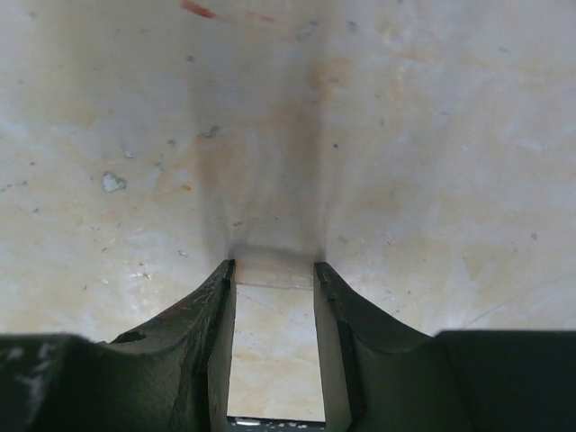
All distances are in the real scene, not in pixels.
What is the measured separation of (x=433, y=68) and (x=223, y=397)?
117mm

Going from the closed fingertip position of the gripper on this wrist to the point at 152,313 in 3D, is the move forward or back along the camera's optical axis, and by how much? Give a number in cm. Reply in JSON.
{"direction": "forward", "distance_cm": 1.9}

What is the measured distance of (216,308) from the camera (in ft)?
0.32

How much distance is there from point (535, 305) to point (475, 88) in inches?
4.42

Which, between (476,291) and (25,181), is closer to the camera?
(25,181)

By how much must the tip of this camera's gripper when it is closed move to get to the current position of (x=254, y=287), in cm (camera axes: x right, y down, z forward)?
(-1.1, 1.0, 0.8)

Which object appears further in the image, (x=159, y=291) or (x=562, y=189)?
(x=159, y=291)

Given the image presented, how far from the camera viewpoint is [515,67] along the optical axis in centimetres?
10.4

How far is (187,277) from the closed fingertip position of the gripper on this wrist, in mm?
41

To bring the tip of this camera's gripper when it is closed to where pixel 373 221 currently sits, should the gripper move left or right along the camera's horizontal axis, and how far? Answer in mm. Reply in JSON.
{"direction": "right", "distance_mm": 37}

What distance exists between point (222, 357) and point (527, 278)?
0.440ft

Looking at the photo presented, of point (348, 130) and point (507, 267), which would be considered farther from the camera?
point (507, 267)

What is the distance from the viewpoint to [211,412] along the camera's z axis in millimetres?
87

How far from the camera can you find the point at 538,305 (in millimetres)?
162

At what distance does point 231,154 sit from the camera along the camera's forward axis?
121 millimetres

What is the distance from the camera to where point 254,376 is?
197 mm

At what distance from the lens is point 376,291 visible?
0.16 metres

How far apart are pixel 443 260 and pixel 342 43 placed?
0.10 m

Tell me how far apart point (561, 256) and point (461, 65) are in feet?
0.32

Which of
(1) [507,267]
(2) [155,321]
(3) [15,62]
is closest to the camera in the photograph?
(2) [155,321]

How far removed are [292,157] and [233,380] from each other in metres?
0.14

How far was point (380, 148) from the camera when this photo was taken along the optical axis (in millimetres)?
119

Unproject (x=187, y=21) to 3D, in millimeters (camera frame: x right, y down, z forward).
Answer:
(-28, -56, 98)

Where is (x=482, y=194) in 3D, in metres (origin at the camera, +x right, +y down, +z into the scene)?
(0.072, -0.009, 0.129)

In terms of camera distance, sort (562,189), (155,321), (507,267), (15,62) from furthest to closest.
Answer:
(507,267) → (562,189) → (15,62) → (155,321)

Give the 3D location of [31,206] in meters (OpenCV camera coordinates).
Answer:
(-0.099, -0.005, 0.134)

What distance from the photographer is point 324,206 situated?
133 millimetres
